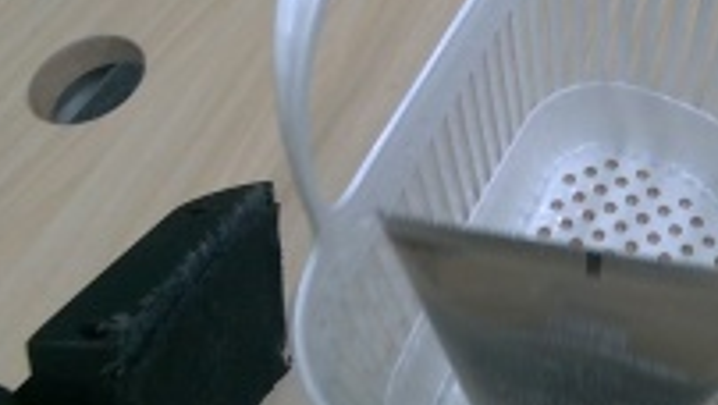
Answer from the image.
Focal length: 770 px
From the viewpoint of this photo, the white slotted plastic basket near (648, 190) is 264 mm away.
Relative to the camera, the point at (691, 207) is deeper than the point at (328, 399) by 103 mm.
Of the point at (652, 47) and the point at (62, 254), the more remote from the camera is the point at (62, 254).
The point at (527, 200) lies at roughly 267 mm from the camera.
The estimated depth of the point at (154, 111) from the camera is 337 mm.
The picture puts the point at (111, 364) at a depth of 68 mm.
